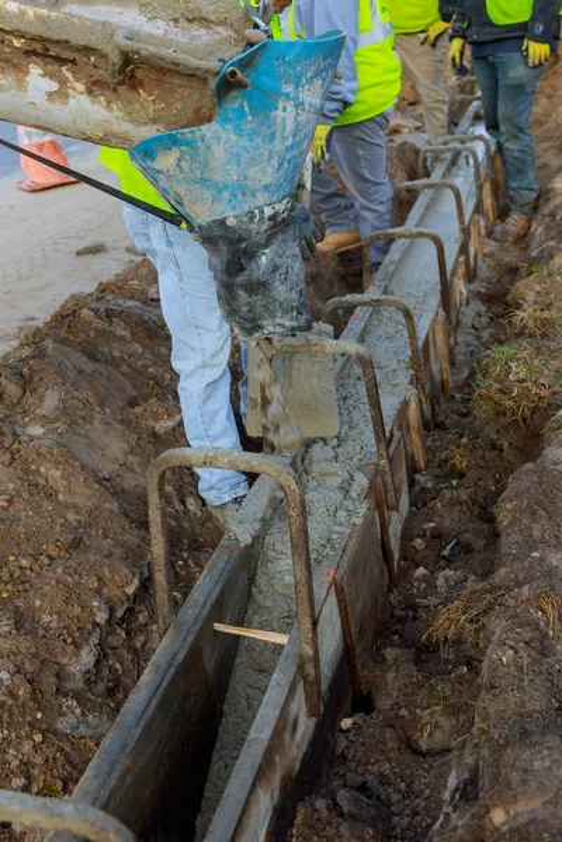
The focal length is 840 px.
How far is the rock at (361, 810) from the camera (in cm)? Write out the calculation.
Opposite edges: (336, 800), (381, 814)
True size ≈ 13.3 cm
Apparent size = sqrt((381 - 336)^2 + (814 - 800)^2) = 47 px
Distance = focal length * true size / apparent size = 840 * 13.3 / 47 = 237.7 cm
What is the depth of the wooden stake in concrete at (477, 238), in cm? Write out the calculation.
Opposite edges: (473, 215), (481, 261)
True size ≈ 33.3 cm
Apparent size = sqrt((481 - 473)^2 + (261 - 215)^2) = 47 px
Distance = focal length * true size / apparent size = 840 * 33.3 / 47 = 595.1 cm
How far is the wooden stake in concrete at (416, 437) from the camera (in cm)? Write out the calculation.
Opposite edges: (410, 395), (422, 470)
True size ≈ 35.0 cm
Apparent size = sqrt((422 - 410)^2 + (470 - 395)^2) = 76 px
Distance = focal length * true size / apparent size = 840 * 35.0 / 76 = 386.8 cm
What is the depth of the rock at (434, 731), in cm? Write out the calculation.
Opposite edges: (405, 733), (458, 733)
True size ≈ 16.1 cm
Apparent size = 458 - 405 = 53 px
Distance = focal length * true size / apparent size = 840 * 16.1 / 53 = 255.2 cm
